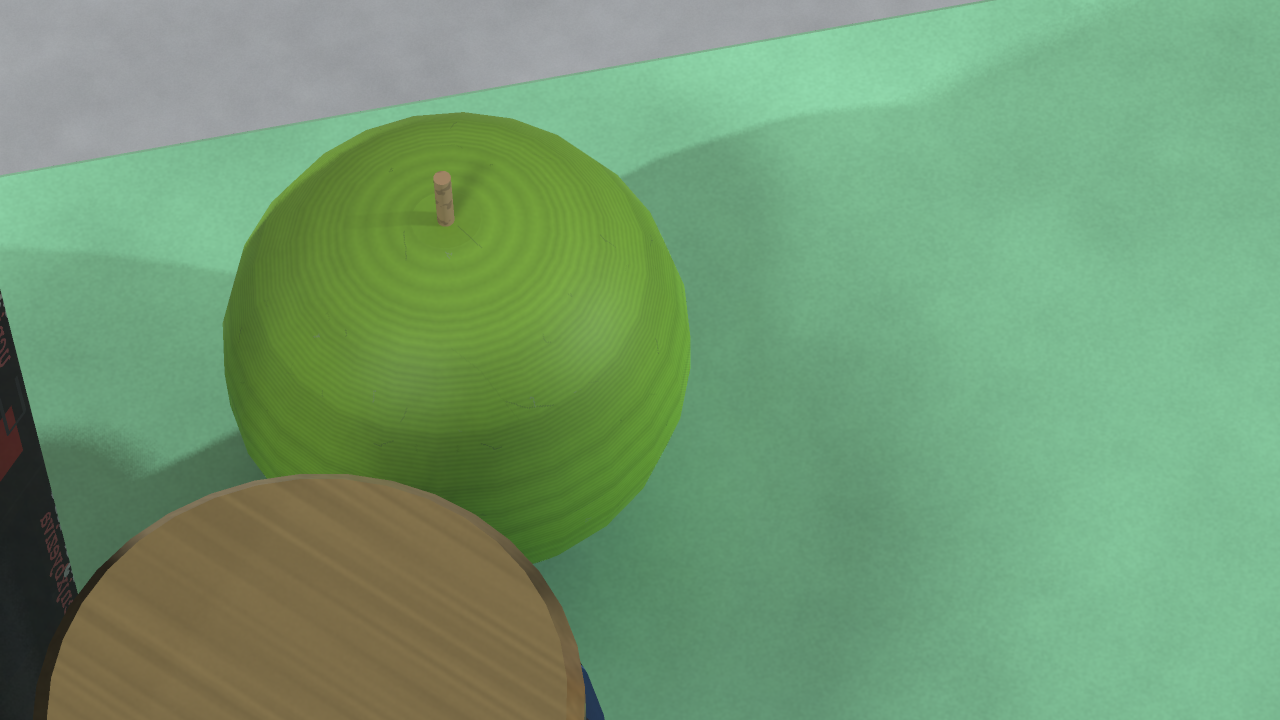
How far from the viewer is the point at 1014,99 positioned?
675mm

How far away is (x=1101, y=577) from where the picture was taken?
0.623 meters

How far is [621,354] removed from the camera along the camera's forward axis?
58.4 centimetres

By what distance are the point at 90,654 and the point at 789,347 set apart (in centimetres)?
20.2

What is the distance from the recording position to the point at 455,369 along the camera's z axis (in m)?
0.575

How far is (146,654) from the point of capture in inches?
18.48

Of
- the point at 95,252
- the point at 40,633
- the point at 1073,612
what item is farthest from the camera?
the point at 95,252

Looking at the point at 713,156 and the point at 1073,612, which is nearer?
the point at 1073,612

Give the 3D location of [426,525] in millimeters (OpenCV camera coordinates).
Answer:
(-25, 20, 479)

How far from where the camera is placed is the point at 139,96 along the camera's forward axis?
5.831 feet

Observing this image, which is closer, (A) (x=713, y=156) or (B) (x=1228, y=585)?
(B) (x=1228, y=585)

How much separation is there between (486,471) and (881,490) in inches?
3.14

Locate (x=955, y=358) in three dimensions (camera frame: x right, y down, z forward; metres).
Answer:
(0.051, 0.000, 0.646)

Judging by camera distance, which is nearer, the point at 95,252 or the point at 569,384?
the point at 569,384

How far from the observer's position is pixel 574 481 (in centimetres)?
58.7

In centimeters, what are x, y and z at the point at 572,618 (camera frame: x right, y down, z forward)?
(-1.0, 4.0, 62.0)

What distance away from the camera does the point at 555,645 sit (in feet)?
1.539

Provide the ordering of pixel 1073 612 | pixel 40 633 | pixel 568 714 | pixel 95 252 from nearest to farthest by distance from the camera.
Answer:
pixel 568 714 < pixel 40 633 < pixel 1073 612 < pixel 95 252

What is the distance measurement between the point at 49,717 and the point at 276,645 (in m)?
0.027

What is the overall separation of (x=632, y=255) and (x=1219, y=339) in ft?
0.362

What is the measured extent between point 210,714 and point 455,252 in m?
0.130

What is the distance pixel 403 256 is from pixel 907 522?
9.9 cm

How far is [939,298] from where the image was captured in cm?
65.2
